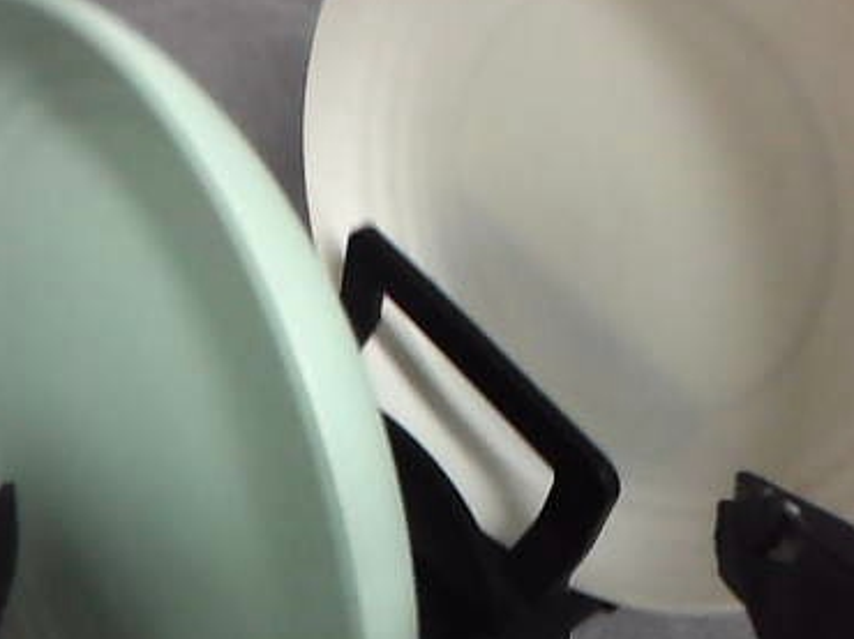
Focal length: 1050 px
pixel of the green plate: 116,437
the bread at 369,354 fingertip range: not in the image
